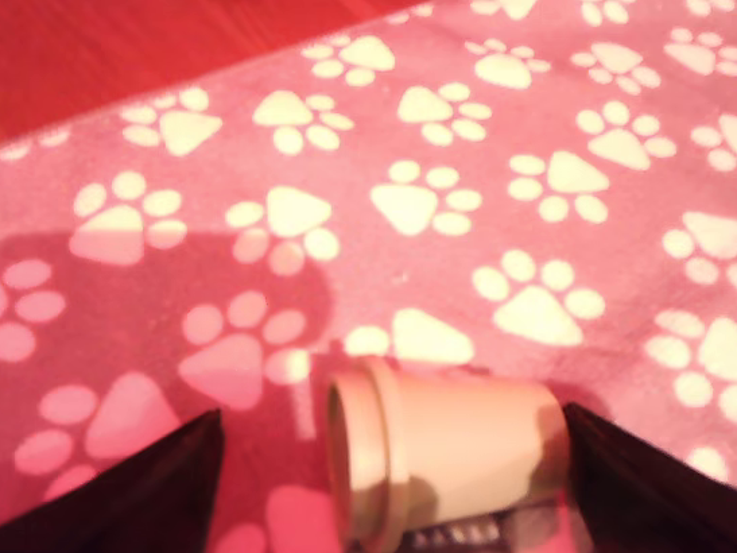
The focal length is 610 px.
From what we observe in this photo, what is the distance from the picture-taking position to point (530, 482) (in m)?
0.116

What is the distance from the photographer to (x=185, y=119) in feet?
0.627

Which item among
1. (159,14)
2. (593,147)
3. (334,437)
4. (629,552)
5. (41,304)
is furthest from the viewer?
(159,14)

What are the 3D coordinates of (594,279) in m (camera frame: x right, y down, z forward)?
(0.062, 0.001, 0.167)

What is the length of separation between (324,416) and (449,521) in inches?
1.36

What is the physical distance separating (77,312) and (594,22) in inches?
8.56

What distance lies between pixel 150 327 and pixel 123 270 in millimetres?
19

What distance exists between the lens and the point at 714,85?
22.7 centimetres

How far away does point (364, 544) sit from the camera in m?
0.112

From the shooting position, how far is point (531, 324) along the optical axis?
15.7 centimetres

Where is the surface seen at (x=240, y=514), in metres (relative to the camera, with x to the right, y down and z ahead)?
(-0.026, 0.048, 0.122)

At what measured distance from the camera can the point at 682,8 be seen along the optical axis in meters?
0.257

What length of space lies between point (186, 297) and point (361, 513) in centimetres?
7.5

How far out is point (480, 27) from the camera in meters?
0.237

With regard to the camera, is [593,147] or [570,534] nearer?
[570,534]

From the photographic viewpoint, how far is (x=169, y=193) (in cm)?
17.2

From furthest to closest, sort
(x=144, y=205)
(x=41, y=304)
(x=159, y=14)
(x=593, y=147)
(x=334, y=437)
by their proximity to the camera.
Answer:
(x=159, y=14), (x=593, y=147), (x=144, y=205), (x=41, y=304), (x=334, y=437)

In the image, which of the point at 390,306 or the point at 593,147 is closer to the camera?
the point at 390,306

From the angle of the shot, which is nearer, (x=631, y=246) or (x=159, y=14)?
(x=631, y=246)

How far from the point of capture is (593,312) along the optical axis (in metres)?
0.160

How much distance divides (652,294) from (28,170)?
0.176m

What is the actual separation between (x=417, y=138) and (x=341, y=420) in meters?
0.112

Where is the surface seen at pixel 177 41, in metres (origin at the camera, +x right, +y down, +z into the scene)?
(-0.069, -0.084, 0.221)
